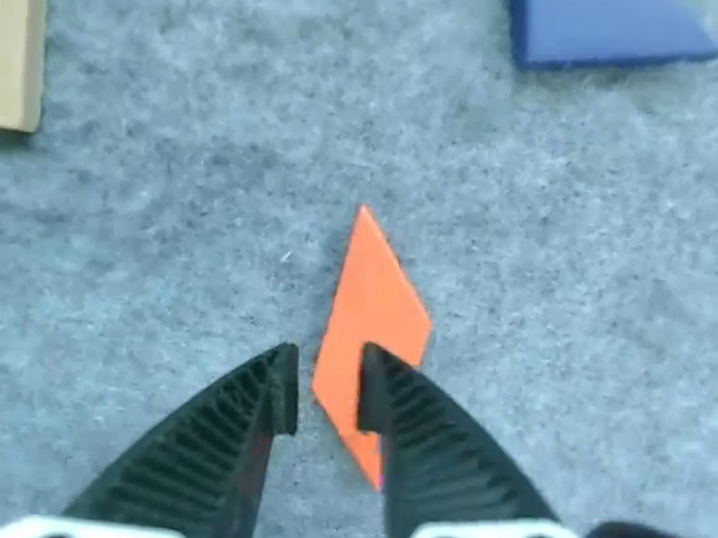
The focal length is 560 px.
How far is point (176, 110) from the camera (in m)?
0.137
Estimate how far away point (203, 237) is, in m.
0.143
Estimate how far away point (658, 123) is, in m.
0.143
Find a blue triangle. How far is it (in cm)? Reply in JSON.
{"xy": [583, 11], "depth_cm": 13.0}
